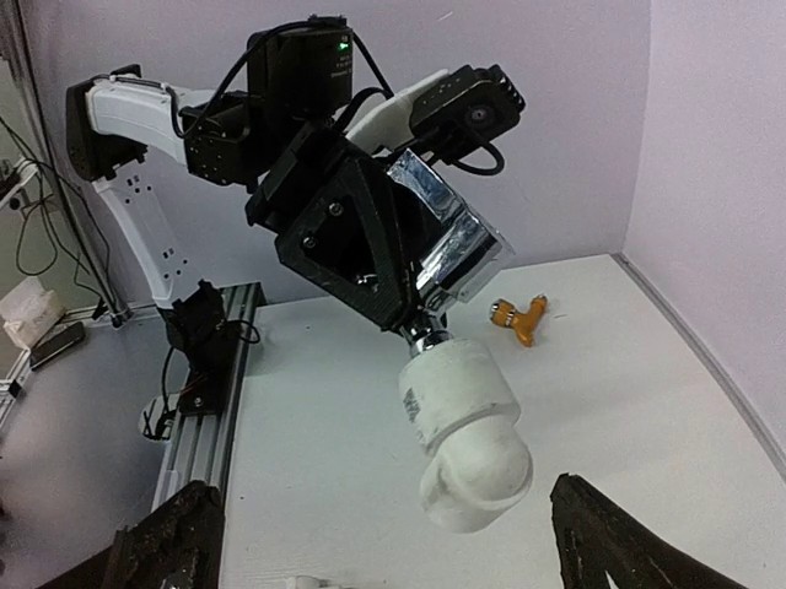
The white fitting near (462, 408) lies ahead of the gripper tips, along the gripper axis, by 4 cm.
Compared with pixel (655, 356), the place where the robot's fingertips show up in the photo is lower.
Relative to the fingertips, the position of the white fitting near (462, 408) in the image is higher.
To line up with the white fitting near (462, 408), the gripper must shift right.
